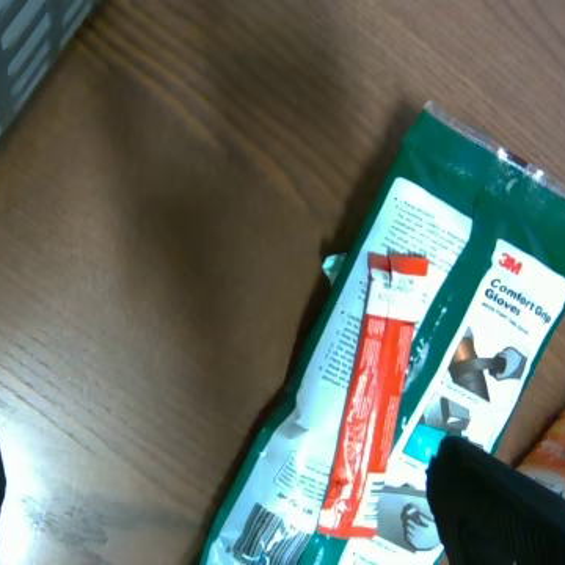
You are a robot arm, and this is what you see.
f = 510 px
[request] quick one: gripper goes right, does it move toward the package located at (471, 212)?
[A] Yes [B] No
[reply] A
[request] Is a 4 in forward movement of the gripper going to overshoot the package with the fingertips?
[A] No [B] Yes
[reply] A
